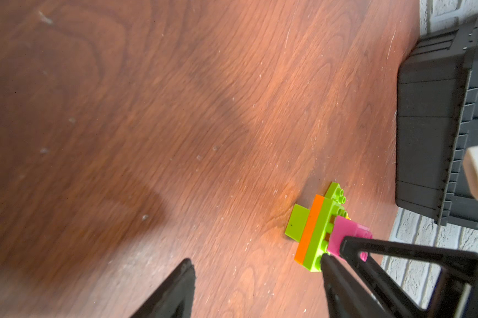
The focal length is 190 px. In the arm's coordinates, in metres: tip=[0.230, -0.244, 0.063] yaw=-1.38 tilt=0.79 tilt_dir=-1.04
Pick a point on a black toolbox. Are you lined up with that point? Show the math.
Black toolbox: at (463, 73)
Spot straight below the gripper: (210, 222)
Gap right in the image ≈ 0.395 m
Gap up in the image ≈ 0.124 m
Image right, in the arm's axes = (cos(yaw), sin(yaw)) = (cos(-1.38), sin(-1.38)) = (0.190, -0.982)
Image up, in the arm's axes = (-sin(yaw), cos(yaw)) = (0.982, 0.190)
Move = gap right × image right + gap up × image up = 0.395 × (0.190, -0.982) + 0.124 × (0.982, 0.190) = (0.197, -0.364) m
Goal = tip + move = (0.230, -0.244) + (0.197, -0.364) = (0.427, -0.608) m
Distance to move = √(0.197² + (-0.364)²) = 0.414 m
Lined up (within 0.02 m)? 0.414 ≥ 0.02, so no
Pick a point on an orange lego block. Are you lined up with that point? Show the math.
Orange lego block: at (318, 200)
Spot straight below the gripper: (210, 222)
Gap right in the image ≈ 0.104 m
Gap up in the image ≈ -0.010 m, ignoring height (the point only appears above the landing spot because of the viewpoint)
Image right, in the arm's axes = (cos(yaw), sin(yaw)) = (cos(-1.38), sin(-1.38)) = (0.190, -0.982)
Image up, in the arm's axes = (-sin(yaw), cos(yaw)) = (0.982, 0.190)
Move = gap right × image right + gap up × image up = 0.104 × (0.190, -0.982) + (-0.010) × (0.982, 0.190) = (0.010, -0.104) m
Goal = tip + move = (0.230, -0.244) + (0.010, -0.104) = (0.240, -0.348) m
Distance to move = √(0.010² + (-0.104)²) = 0.104 m
Lined up (within 0.02 m)? 0.104 ≥ 0.02, so no
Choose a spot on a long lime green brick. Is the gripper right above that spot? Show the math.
Long lime green brick: at (333, 209)
Spot straight below the gripper: (210, 222)
Gap right in the image ≈ 0.107 m
Gap up in the image ≈ -0.016 m, ignoring height (the point only appears above the landing spot because of the viewpoint)
Image right, in the arm's axes = (cos(yaw), sin(yaw)) = (cos(-1.38), sin(-1.38)) = (0.190, -0.982)
Image up, in the arm's axes = (-sin(yaw), cos(yaw)) = (0.982, 0.190)
Move = gap right × image right + gap up × image up = 0.107 × (0.190, -0.982) + (-0.016) × (0.982, 0.190) = (0.005, -0.108) m
Goal = tip + move = (0.230, -0.244) + (0.005, -0.108) = (0.235, -0.352) m
Distance to move = √(0.005² + (-0.108)²) = 0.108 m
Lined up (within 0.02 m)? 0.108 ≥ 0.02, so no
